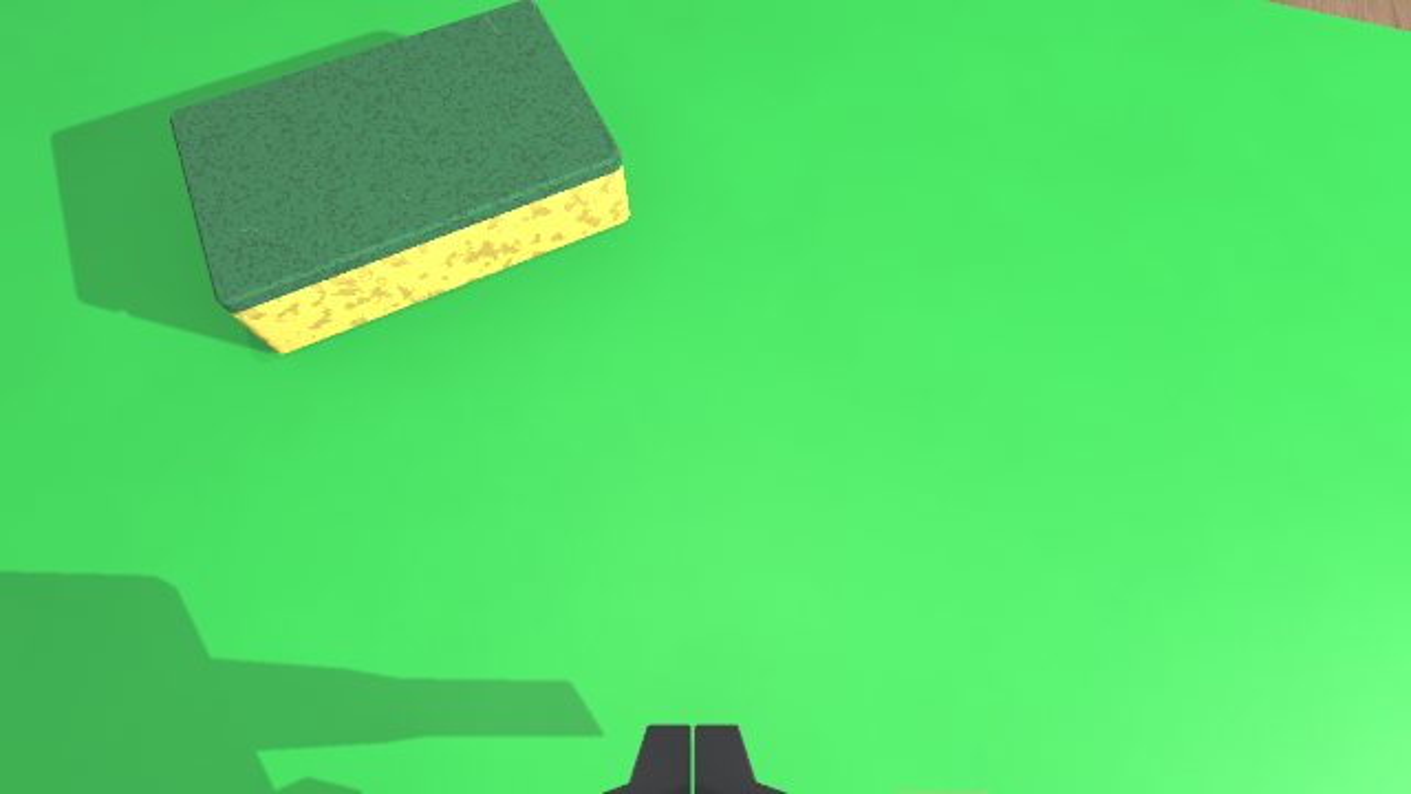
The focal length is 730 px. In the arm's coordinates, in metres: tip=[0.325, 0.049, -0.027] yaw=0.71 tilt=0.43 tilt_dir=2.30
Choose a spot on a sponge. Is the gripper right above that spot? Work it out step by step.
Sponge: pixel (395, 175)
Where the gripper would land: (693, 747)
Gap right in the image ≈ -0.083 m
Gap up in the image ≈ 0.145 m
Image right, in the arm's axes = (cos(yaw), sin(yaw)) = (cos(0.71), sin(0.71)) = (0.758, 0.652)
Image up, in the arm's axes = (-sin(yaw), cos(yaw)) = (-0.652, 0.758)
Move = gap right × image right + gap up × image up = -0.083 × (0.758, 0.652) + 0.145 × (-0.652, 0.758) = (-0.157, 0.056) m
New position = tip + move = (0.325, 0.049) + (-0.157, 0.056) = (0.168, 0.105) m
Distance to move = √((-0.157)² + 0.056²) = 0.167 m
Lined up (within 0.02 m)? 0.167 ≥ 0.02, so no
